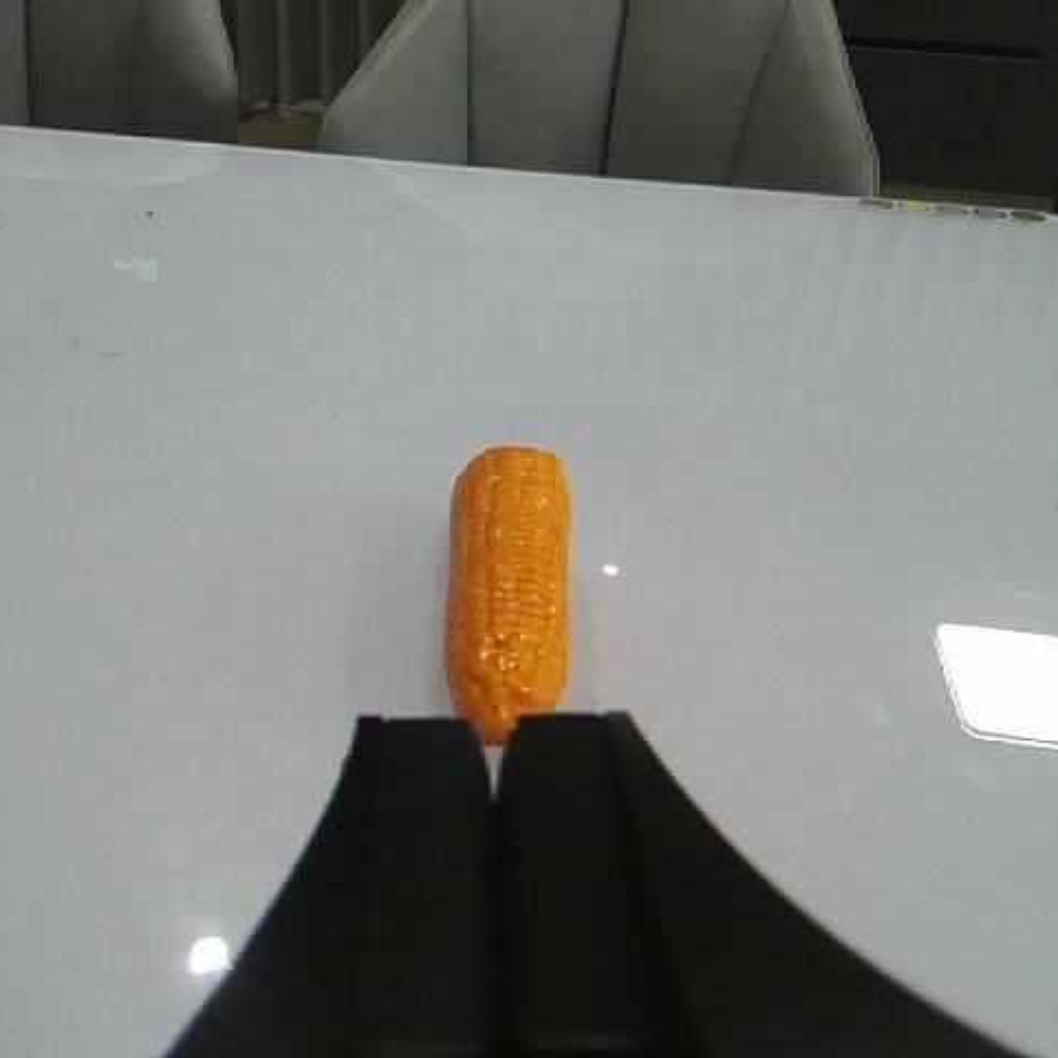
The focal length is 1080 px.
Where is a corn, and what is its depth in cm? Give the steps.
Pixel: (512, 512)
Opposite edges: (450, 596), (567, 596)
Apparent size = 567 - 450 = 117 px
Physical size ≈ 3.8 cm
Distance from the camera = focal length * physical size / apparent size = 1080 * 3.8 / 117 = 35.1 cm
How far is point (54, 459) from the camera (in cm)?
47.0
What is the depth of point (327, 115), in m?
0.94
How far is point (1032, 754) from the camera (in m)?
0.35
